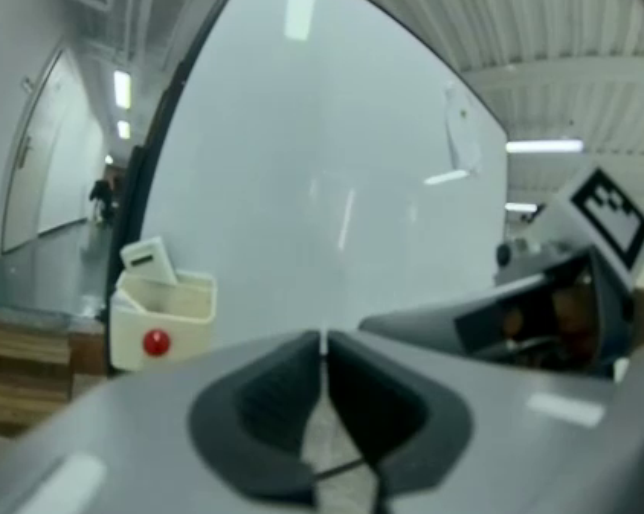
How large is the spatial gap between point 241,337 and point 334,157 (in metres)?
0.366

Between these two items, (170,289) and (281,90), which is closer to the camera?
(170,289)

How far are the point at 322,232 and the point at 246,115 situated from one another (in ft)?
0.804

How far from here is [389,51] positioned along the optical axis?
0.429 meters

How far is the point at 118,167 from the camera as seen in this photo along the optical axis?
3660 mm

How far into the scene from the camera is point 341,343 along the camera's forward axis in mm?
101

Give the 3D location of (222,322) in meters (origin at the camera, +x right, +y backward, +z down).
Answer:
(-0.162, -0.360, 0.111)

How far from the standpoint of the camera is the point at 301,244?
40.4 centimetres

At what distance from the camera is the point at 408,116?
48.3 centimetres

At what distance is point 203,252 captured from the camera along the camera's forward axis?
1.080ft

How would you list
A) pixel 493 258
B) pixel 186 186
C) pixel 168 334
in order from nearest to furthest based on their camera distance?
pixel 168 334 < pixel 186 186 < pixel 493 258

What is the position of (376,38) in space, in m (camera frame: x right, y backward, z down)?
(0.137, -0.404, -0.531)

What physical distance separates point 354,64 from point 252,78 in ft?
0.789

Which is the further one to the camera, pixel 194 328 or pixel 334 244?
pixel 334 244

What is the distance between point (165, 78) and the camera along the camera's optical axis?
196.6cm

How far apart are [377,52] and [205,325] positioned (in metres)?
0.654

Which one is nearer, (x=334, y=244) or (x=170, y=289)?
(x=170, y=289)

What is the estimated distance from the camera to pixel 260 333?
1.296 feet

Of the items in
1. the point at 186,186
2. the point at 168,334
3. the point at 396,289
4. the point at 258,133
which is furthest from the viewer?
the point at 396,289

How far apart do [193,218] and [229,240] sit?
65 mm

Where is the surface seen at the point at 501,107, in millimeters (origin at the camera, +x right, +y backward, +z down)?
(2152, -1934, -1682)

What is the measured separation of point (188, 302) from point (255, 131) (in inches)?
11.01

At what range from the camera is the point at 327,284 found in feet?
1.455
